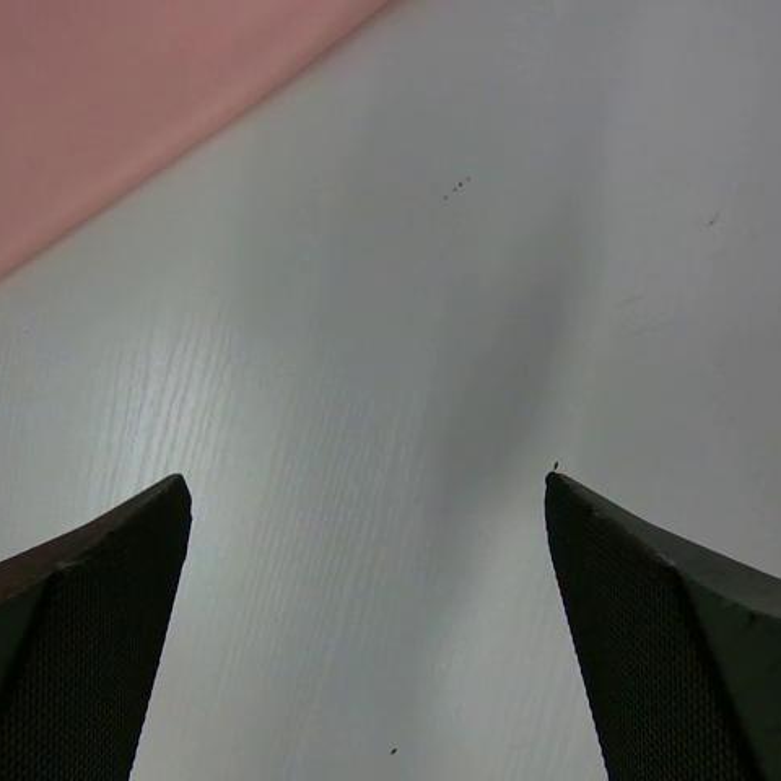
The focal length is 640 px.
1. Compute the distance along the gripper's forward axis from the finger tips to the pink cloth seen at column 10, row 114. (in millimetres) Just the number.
195
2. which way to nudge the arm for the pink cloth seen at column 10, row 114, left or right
left
